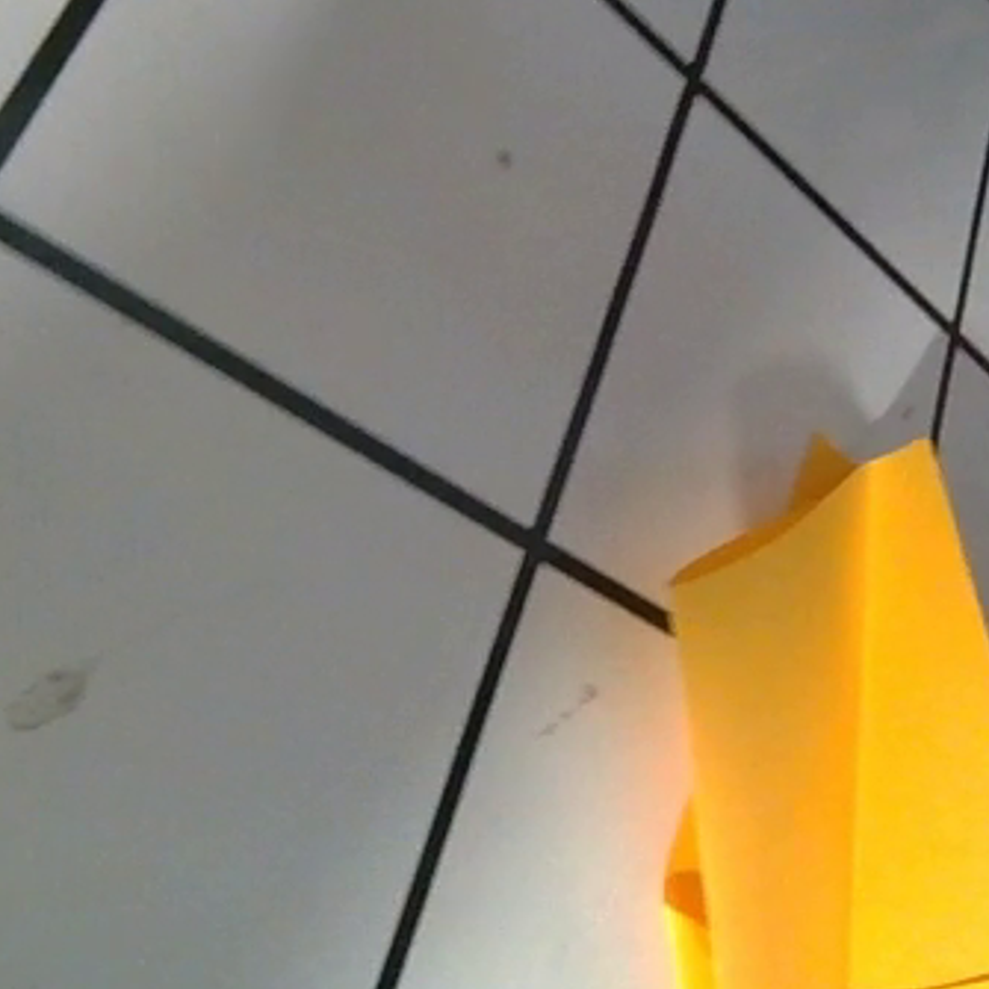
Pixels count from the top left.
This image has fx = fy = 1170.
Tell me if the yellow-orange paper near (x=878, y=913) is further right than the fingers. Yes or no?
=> Yes
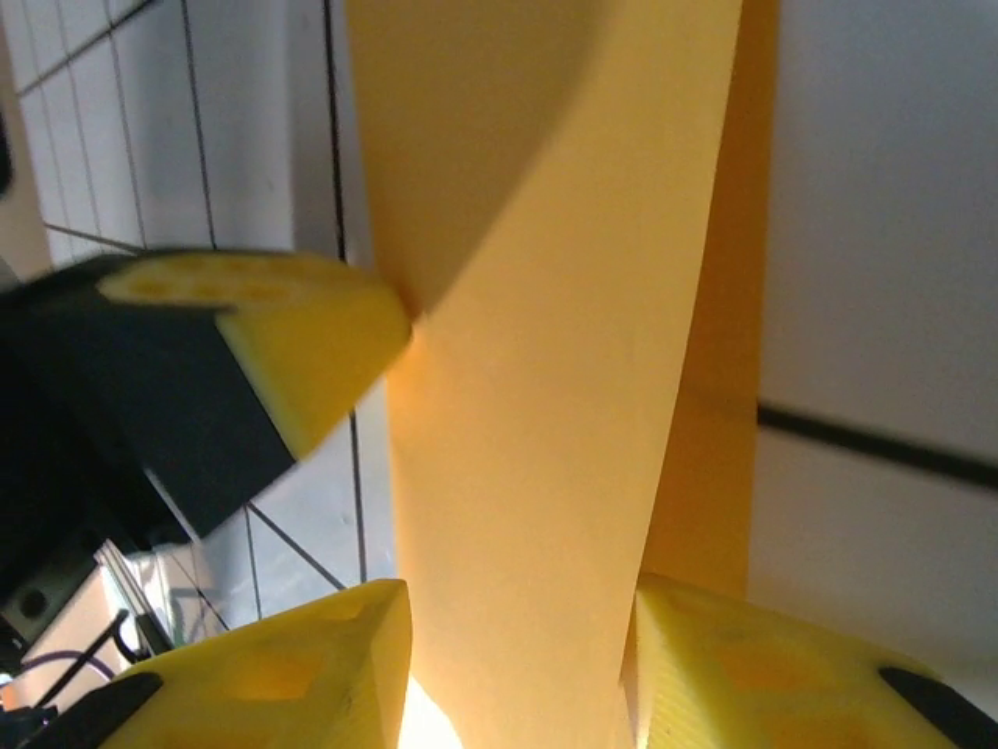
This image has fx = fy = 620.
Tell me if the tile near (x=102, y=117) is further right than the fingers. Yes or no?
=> No
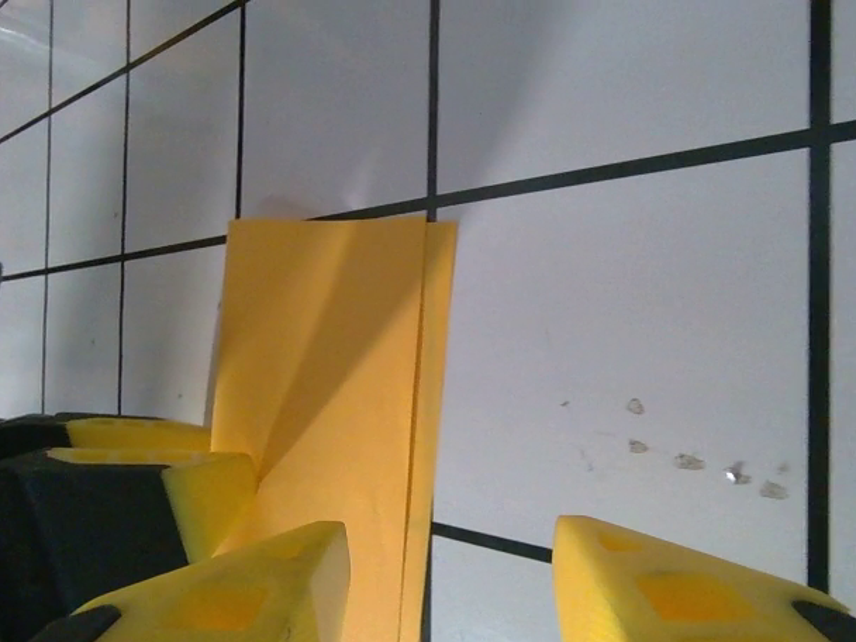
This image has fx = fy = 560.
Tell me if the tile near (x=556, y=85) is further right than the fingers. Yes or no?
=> Yes
